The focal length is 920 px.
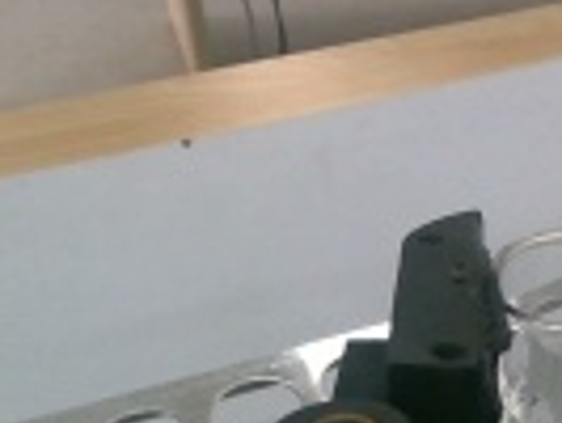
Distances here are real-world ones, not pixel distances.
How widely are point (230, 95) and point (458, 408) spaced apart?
426mm

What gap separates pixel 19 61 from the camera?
6.994ft

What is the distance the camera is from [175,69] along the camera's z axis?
201.4 centimetres

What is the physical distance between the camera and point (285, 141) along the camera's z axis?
41.5cm

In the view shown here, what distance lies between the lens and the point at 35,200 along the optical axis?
1.307 feet

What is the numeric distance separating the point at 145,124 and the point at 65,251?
12.8 cm

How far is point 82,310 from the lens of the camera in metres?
0.339

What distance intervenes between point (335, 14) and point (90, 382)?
180.6 cm

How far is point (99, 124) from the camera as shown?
486 millimetres

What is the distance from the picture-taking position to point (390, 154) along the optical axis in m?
0.398

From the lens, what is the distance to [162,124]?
0.479 metres

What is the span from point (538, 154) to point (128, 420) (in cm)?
24.7

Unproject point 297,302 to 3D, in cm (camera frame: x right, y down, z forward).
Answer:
(0.7, 3.2, 32.8)

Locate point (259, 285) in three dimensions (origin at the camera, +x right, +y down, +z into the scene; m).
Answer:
(-0.006, 0.027, 0.338)

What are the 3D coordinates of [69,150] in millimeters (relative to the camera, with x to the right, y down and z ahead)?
(-97, -28, 468)

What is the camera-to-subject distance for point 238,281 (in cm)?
34.1
